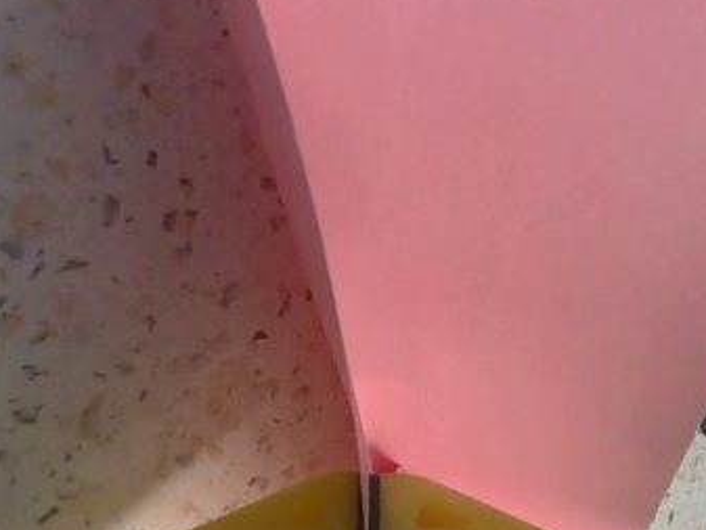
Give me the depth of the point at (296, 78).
I'd say 9.2 centimeters.

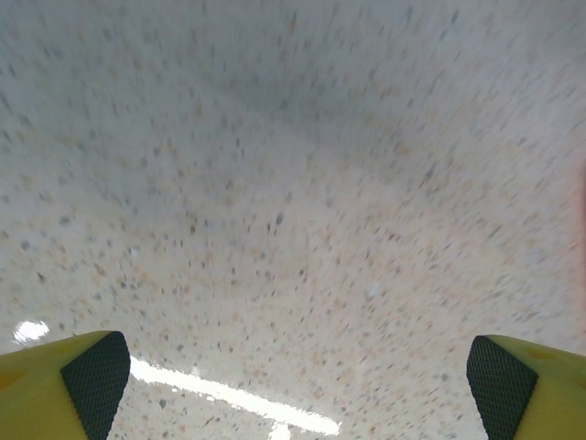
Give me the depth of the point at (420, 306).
I'd say 19.9 centimeters.

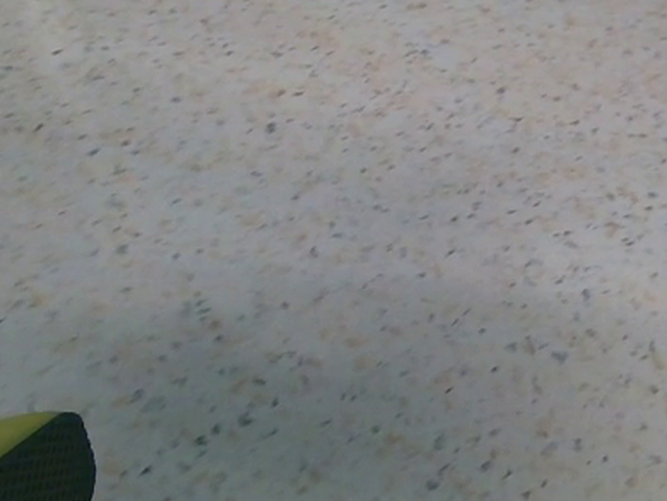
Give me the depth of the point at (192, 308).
I'd say 20.8 centimeters.

